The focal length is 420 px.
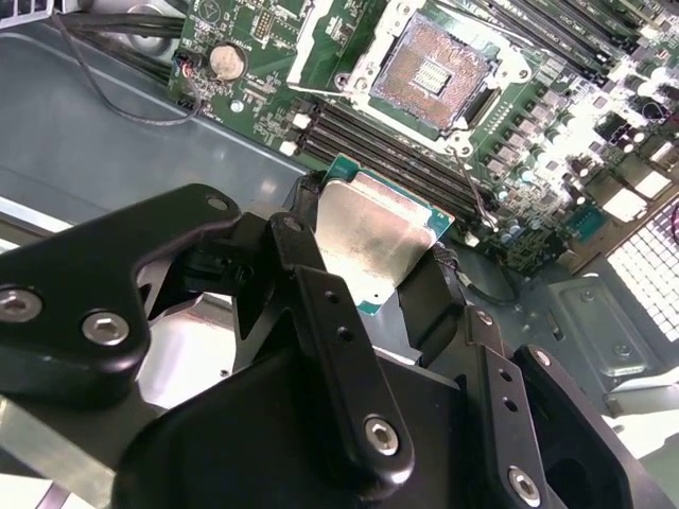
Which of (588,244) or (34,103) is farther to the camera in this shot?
(588,244)

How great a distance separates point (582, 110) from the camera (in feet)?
0.863

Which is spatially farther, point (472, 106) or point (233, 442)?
point (472, 106)

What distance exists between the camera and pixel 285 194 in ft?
0.850

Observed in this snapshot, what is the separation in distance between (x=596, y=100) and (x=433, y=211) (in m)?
0.185

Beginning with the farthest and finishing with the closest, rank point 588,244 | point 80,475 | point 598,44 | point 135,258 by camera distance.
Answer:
point 588,244 → point 598,44 → point 135,258 → point 80,475

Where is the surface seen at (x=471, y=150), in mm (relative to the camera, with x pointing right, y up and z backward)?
(89, 68, -280)

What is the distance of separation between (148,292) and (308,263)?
1.41 inches

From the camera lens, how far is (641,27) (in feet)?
0.724

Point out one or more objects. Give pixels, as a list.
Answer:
- cpu cover (311, 45)

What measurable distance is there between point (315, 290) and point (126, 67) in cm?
26.1

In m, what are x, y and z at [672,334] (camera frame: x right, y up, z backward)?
(0.182, -0.045, -0.226)

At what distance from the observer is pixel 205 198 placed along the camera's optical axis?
4.16 inches

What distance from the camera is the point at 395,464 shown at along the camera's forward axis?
2.41 inches

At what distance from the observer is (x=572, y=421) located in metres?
0.097

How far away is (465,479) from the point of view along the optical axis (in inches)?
2.86

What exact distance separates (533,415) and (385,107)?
0.210 m

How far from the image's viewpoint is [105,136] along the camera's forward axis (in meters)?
0.214
